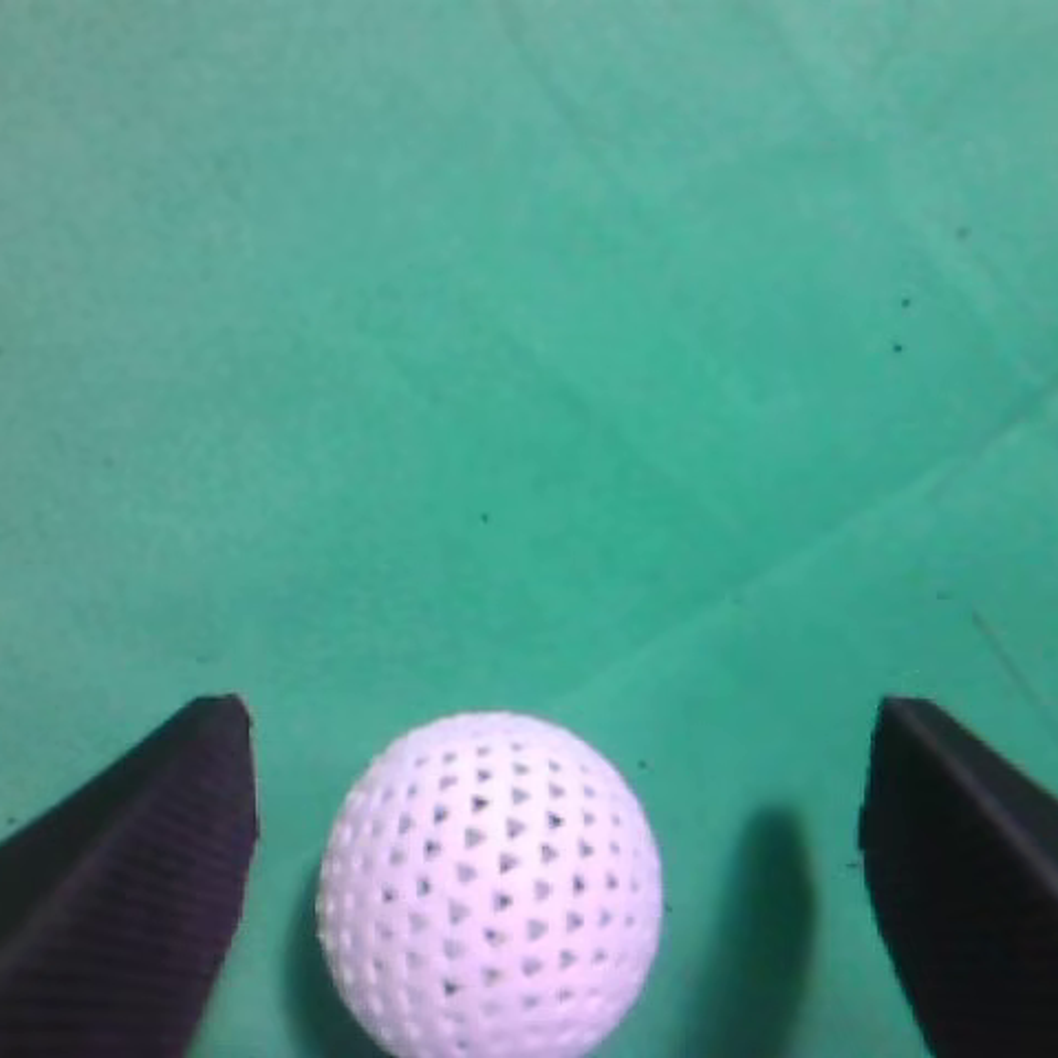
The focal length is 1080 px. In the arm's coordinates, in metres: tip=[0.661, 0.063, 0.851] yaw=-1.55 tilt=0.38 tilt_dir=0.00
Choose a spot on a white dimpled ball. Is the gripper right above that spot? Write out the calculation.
White dimpled ball: at (492, 871)
Going straight down, the gripper lands at: (569, 776)
Gap right in the image ~ -0.008 m
Gap up in the image ~ -0.007 m
Image right, in the arm's axes = (cos(yaw), sin(yaw)) = (cos(-1.55), sin(-1.55)) = (0.021, -1.000)
Image up, in the arm's axes = (-sin(yaw), cos(yaw)) = (1.000, 0.021)
Move = gap right * image right + gap up * image up = -0.008 * (0.021, -1.000) + (-0.007) * (1.000, 0.021) = (-0.007, 0.008) m
New position = tip + move = (0.661, 0.063) + (-0.007, 0.008) = (0.654, 0.071) m
Length of the move = sqrt((-0.007)**2 + 0.008**2) = 0.011 m
Lined up (within 0.02 m)? 0.011 < 0.02, so yes
